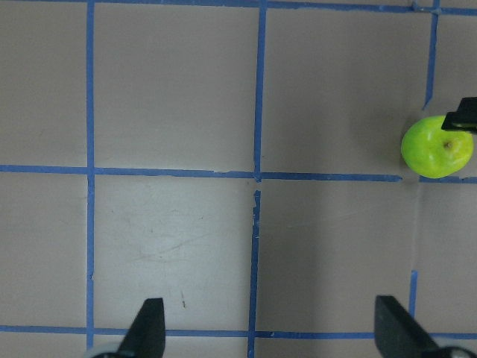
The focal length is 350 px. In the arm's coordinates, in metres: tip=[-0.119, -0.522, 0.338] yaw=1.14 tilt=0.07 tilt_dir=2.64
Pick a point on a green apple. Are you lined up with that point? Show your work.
Green apple: at (434, 152)
Where the gripper would land: (250, 210)
Error right in the picture ≈ 0.235 m
Error up in the picture ≈ 0.077 m
Picture right, in the arm's axes = (cos(yaw), sin(yaw)) = (cos(1.14), sin(1.14)) = (0.418, 0.909)
Picture up, in the arm's axes = (-sin(yaw), cos(yaw)) = (-0.909, 0.418)
Move = error right × picture right + error up × picture up = 0.235 × (0.418, 0.909) + 0.077 × (-0.909, 0.418) = (0.028, 0.246) m
Target = tip + move = (-0.119, -0.522) + (0.028, 0.246) = (-0.091, -0.276) m
Length of the move = √(0.028² + 0.246²) = 0.248 m
Lined up (within 0.02 m)? 0.248 ≥ 0.02, so no
